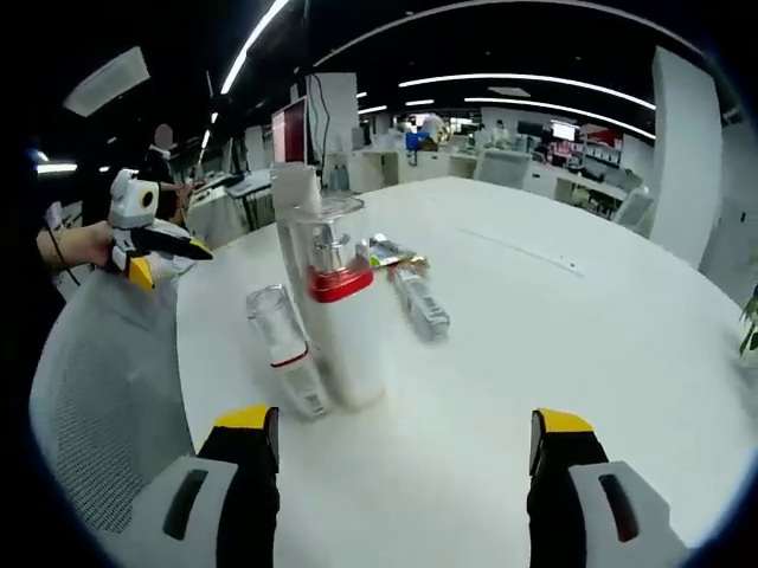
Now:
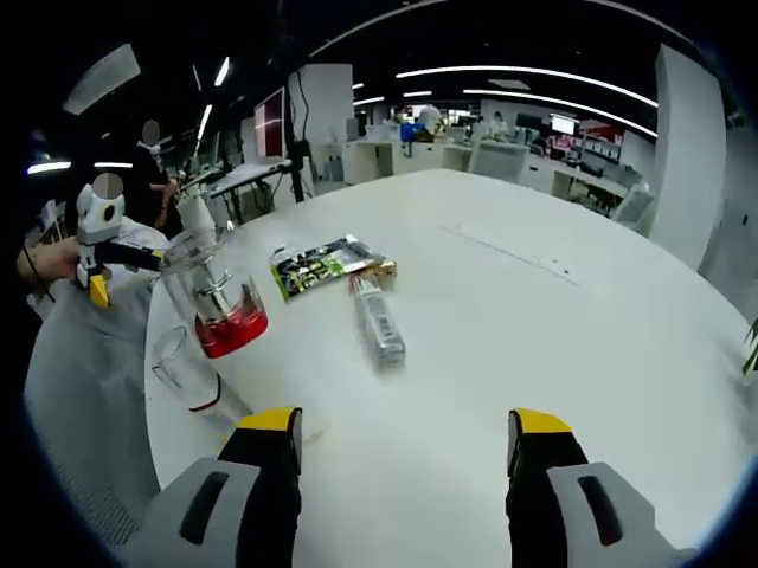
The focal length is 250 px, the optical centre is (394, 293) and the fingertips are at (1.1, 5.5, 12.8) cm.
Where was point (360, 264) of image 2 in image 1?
[393, 259]
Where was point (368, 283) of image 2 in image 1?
[407, 272]
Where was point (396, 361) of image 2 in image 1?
[441, 332]
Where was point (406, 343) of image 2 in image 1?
[450, 317]
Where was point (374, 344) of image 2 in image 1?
[422, 319]
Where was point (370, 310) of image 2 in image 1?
[414, 292]
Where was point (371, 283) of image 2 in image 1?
[410, 272]
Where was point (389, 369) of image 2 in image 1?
[435, 339]
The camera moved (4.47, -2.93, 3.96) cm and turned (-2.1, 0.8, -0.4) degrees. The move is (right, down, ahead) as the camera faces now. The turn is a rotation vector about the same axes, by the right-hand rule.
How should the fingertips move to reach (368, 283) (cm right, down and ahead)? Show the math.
In image 1: (407, 272)
Lens distortion: small
Without the rotation = (407, 272) rotated by (2.1, -0.8, 0.4) degrees = (404, 263)
Shift in x = 404 - 368 = 36 px
Pixels from centre = 404 - 394 = 10 px
Depth = (focal length * move right - pixels from centre * move ahead) / shift = (250 * 4.47 - 10 * 3.96) / 36 = (1117.5 - 39.6) / 36 = 1077.9 / 36 = 29.9 cm
Right of the camera = (x - centre x) * depth / focal length = (368 - 394) * 29.9 / 250 = -3.1 cm
Down from the camera = (y - centre y) * depth / focal length = (283 - 293) * 29.9 / 250 = -1.2 cm
Offset = (right, down, depth) - fingertips = (-3.1, -1.2, 29.9) - (1.1, 5.5, 12.8) = (-4.2, -6.7, 17.1) cm
Between the fingers? no
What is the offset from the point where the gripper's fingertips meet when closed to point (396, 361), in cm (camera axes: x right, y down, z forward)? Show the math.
In image 1: (441, 332)
Lens distortion: small
Without the rotation = (441, 332) rotated by (2.1, -0.8, 0.4) degrees = (437, 323)
Shift in x = 437 - 396 = 41 px
Pixels from centre = 437 - 394 = 43 px
Depth = (focal length * move right - pixels from centre * move ahead) / shift = (250 * 4.47 - 43 * 3.96) / 41 = (1117.5 - 170.28) / 41 = 947.22 / 41 = 23.1 cm
Right of the camera = (x - centre x) * depth / focal length = (396 - 394) * 23.1 / 250 = 0.2 cm
Down from the camera = (y - centre y) * depth / focal length = (361 - 293) * 23.1 / 250 = 6.3 cm
Offset = (right, down, depth) - fingertips = (0.2, 6.3, 23.1) - (1.1, 5.5, 12.8) = (-0.9, 0.8, 10.3) cm
Between the fingers? no
